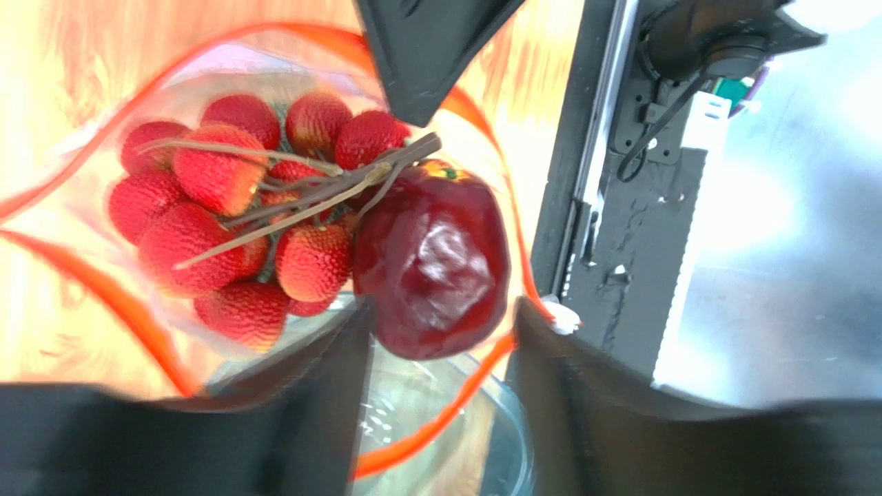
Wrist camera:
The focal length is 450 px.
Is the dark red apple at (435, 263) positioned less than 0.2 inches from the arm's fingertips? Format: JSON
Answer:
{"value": false}
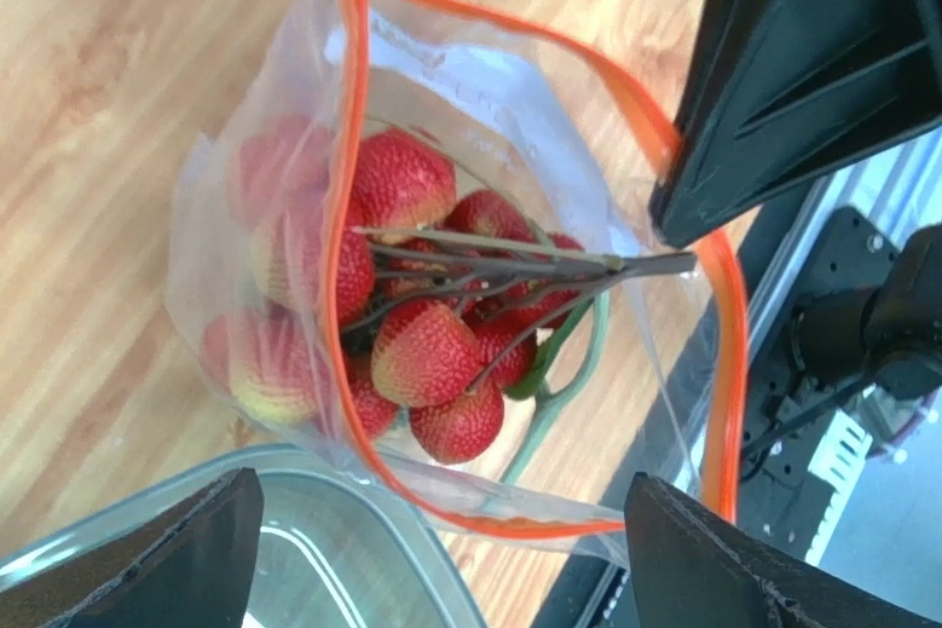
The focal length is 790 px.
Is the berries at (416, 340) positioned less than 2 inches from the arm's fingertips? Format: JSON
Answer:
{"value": false}
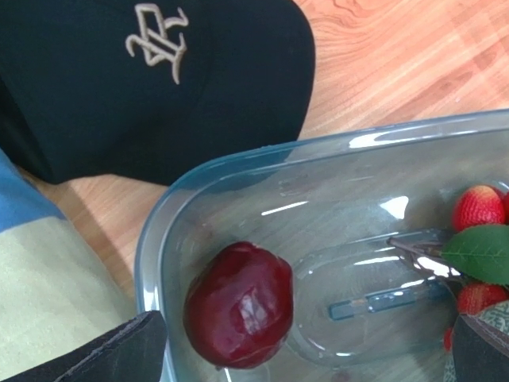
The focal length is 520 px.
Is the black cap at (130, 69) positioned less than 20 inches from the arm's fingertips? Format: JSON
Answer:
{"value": true}
